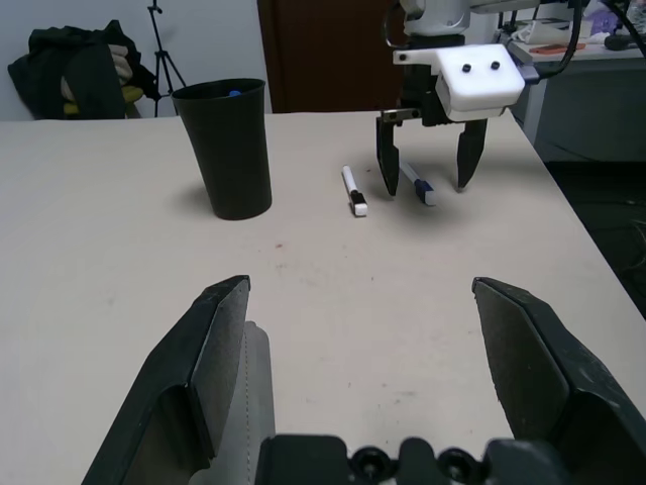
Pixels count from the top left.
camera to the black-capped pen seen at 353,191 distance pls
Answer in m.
0.381 m

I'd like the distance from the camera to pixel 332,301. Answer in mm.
266 mm

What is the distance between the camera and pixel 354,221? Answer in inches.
13.9 in

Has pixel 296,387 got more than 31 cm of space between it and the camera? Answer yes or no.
no

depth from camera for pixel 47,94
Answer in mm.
1394 mm

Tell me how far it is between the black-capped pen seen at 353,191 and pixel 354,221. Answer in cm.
4.2 cm

